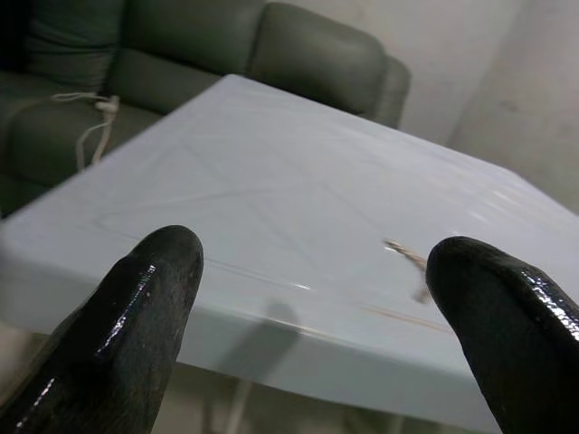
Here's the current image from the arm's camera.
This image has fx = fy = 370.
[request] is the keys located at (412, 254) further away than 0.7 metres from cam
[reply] nope
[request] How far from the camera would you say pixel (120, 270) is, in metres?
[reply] 0.073 metres
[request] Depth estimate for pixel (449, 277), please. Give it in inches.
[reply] 3.7 inches
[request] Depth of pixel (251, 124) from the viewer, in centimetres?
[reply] 48.5 centimetres
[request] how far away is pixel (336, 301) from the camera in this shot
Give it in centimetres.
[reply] 21.0 centimetres
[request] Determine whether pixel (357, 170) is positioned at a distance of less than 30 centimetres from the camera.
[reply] nope
